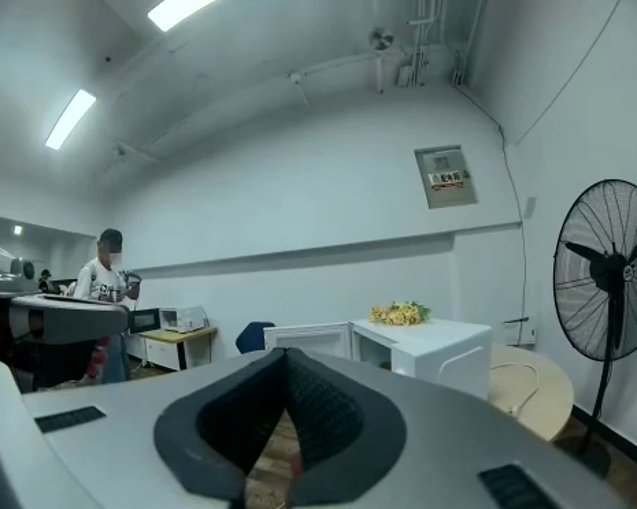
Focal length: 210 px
Operator: Find the distance between the microwave located at (x=434, y=348) and the camera. In m, please.
Robot: Roughly 0.44 m.
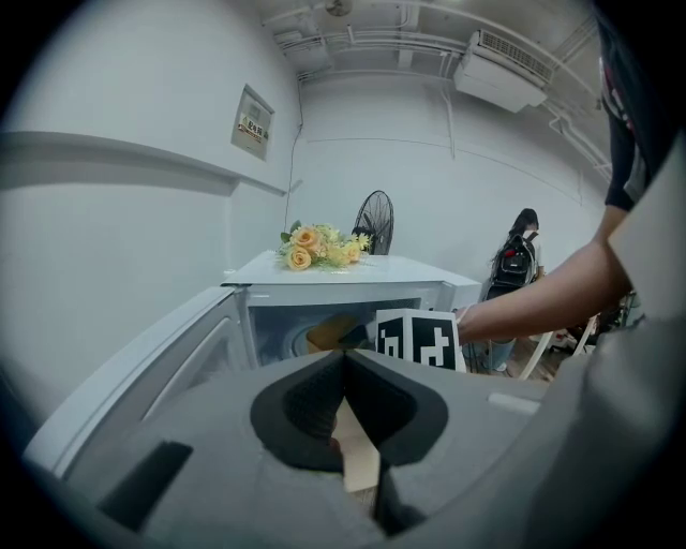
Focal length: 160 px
Operator: Find the distance between the surface at (x=382, y=214) and the camera. In m, please.
Robot: Roughly 1.45 m.
